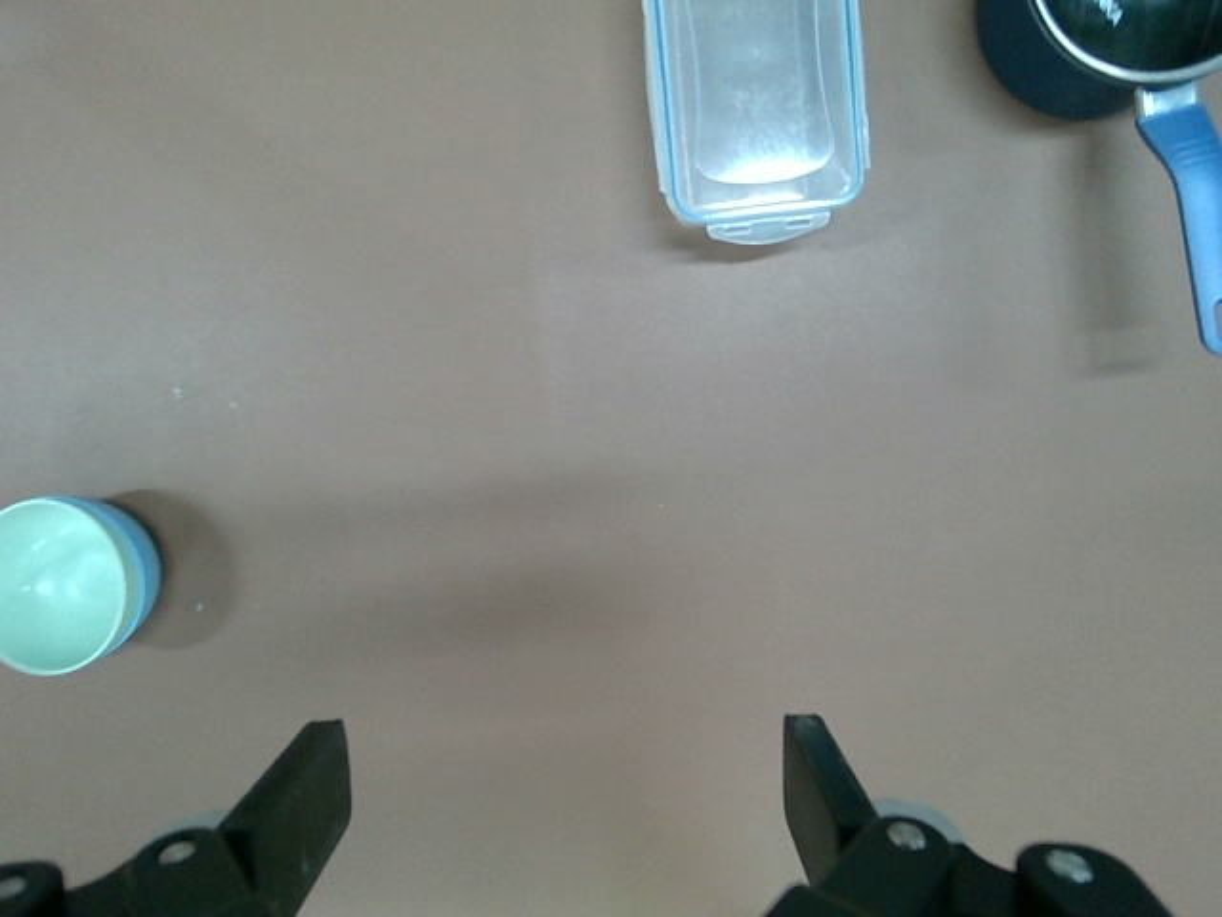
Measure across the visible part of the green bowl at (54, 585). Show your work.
True span ≈ 13.5 cm
Edges: (81, 499), (81, 667)
Span in pixels = 667 - 499 = 168 px
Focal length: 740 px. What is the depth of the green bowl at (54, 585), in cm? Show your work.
Distance = focal length · true span / span in pixels = 740 · 13.5 / 168 = 59.5 cm
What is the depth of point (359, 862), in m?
0.65
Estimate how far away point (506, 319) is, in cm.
58.6
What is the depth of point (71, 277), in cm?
60.1
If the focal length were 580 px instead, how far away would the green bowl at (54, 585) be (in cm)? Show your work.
Distance = focal length · true span / span in pixels = 580 · 13.5 / 168 = 46.6 cm
